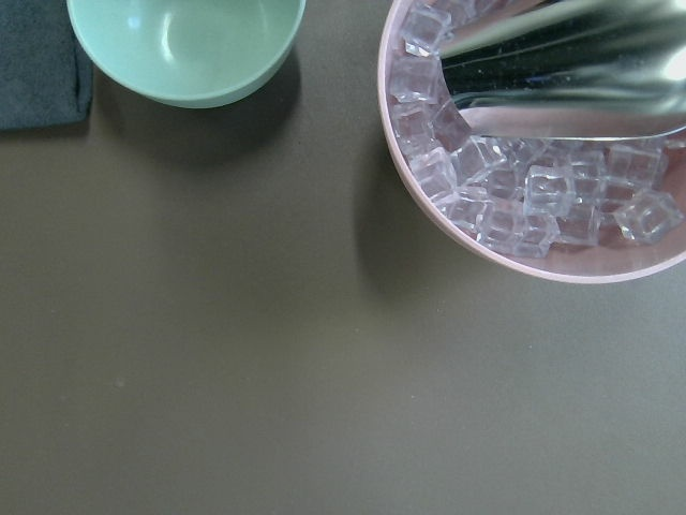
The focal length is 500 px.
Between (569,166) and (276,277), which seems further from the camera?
(276,277)

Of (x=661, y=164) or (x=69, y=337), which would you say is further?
(x=69, y=337)

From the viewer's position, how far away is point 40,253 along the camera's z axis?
1.051 feet

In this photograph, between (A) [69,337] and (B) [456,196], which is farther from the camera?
(A) [69,337]

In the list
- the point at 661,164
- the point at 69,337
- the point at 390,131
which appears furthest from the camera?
the point at 69,337

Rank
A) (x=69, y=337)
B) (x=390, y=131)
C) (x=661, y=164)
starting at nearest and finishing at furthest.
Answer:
(x=390, y=131)
(x=661, y=164)
(x=69, y=337)

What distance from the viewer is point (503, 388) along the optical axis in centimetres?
32.4

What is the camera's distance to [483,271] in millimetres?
331

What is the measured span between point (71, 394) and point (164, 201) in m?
0.136

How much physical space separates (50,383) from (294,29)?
0.264 m

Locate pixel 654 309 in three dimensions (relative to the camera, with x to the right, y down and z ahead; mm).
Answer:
(209, 36, 333)

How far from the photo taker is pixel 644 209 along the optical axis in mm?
272

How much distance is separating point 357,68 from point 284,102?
5.5cm

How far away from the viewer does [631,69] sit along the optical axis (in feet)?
0.772

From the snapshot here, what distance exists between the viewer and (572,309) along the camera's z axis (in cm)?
33.1

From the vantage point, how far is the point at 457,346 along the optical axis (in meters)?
0.325

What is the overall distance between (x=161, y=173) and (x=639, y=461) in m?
0.367

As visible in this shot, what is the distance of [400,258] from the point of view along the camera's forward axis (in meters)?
0.329

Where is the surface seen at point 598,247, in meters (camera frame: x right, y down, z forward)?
(0.148, -0.005, 0.289)

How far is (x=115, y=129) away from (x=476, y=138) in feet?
0.765

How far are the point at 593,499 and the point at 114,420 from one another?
31.1 centimetres

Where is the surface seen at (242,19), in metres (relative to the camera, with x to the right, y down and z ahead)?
(-0.068, -0.159, 0.334)

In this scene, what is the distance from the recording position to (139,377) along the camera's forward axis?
1.037ft
